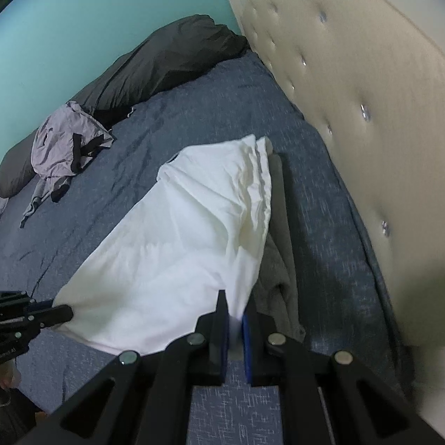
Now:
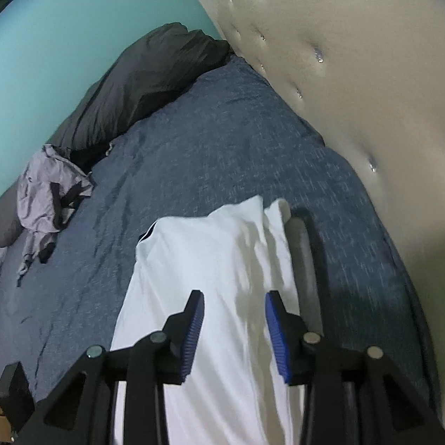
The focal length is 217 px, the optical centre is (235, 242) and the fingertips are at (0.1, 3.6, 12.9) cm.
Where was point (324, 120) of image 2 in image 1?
[306, 105]
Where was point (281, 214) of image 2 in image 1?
[266, 147]
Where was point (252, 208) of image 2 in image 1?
[248, 142]
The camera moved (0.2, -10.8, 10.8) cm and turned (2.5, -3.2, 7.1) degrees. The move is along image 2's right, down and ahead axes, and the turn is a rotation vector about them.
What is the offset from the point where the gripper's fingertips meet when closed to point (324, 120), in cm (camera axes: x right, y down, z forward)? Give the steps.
Same point in image 1: (306, 105)
Lens distortion: too large to triangulate
Estimated depth ≈ 23.8 cm
Right of the camera ≈ 11.8 cm
Down from the camera ≈ -16.2 cm
Offset = (right, down, depth) − fingertips = (11.8, -16.2, 23.8) − (0.1, 3.6, 12.9) = (11.7, -19.8, 10.9) cm
Between the fingers? no
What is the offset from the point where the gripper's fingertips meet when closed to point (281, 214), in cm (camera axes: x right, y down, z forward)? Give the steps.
Same point in image 1: (266, 147)
Lens distortion: too large to triangulate
Estimated depth ≈ 18.9 cm
Right of the camera = (x − centre x) × depth ÷ focal length = (281 − 235) × 18.9 ÷ 217 = 4.0 cm
Down from the camera = (y − centre y) × depth ÷ focal length = (214 − 242) × 18.9 ÷ 217 = -2.4 cm
Offset = (right, down, depth) − fingertips = (4.0, -2.4, 18.9) − (0.1, 3.6, 12.9) = (3.9, -6.0, 6.0) cm
Between the fingers? no
